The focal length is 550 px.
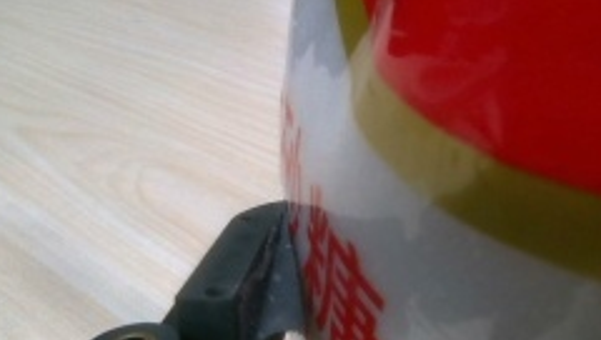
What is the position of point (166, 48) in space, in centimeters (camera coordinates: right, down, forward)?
(-9.8, -9.0, 43.2)

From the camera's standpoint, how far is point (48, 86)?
0.38 m

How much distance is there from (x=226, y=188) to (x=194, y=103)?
0.322 ft

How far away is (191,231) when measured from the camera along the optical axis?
0.827 feet

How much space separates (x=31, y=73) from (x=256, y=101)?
0.16 m

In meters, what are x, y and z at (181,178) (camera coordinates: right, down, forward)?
(-0.059, 0.005, 0.288)

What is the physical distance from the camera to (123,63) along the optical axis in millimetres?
409

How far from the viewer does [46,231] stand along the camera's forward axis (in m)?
0.26

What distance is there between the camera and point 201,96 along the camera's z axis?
0.37 metres

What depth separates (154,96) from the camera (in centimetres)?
36.7

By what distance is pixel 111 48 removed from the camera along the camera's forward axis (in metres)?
0.43

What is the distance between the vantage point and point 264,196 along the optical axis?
27.3 cm

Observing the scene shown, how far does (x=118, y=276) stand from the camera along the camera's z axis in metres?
0.23

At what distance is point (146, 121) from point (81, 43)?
0.14 metres

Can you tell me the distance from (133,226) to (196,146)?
0.07 metres

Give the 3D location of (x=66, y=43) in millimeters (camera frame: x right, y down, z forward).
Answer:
(-173, -94, 441)
